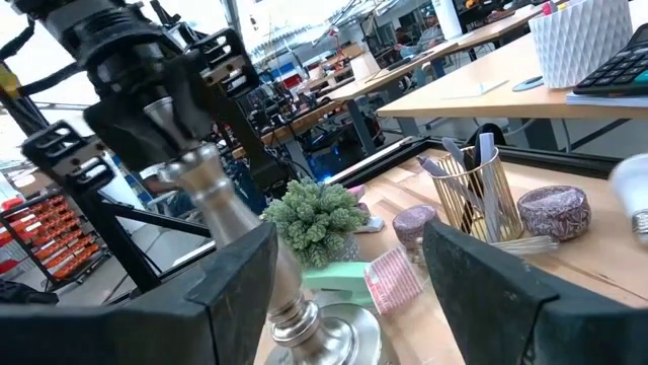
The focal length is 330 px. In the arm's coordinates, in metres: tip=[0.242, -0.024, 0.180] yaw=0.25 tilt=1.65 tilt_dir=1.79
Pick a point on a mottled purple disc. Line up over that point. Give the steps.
Mottled purple disc: pixel (554, 211)
Spot straight below the gripper: below the picture
Error right in the picture: about 0.165 m
Error up in the picture: about 0.202 m
Picture right, in the arm's axes = (cos(yaw), sin(yaw)) = (cos(0.25), sin(0.25)) = (0.969, 0.247)
Picture up, in the arm's axes = (-sin(yaw), cos(yaw)) = (-0.247, 0.969)
Move = error right * picture right + error up * picture up = 0.165 * (0.969, 0.247) + 0.202 * (-0.247, 0.969) = (0.110, 0.236) m
Target = tip + move = (0.242, -0.024) + (0.110, 0.236) = (0.352, 0.212) m
Length of the move = sqrt(0.110^2 + 0.236^2) = 0.260 m
Already lined up (within 0.02 m)? 0.260 >= 0.02, so no
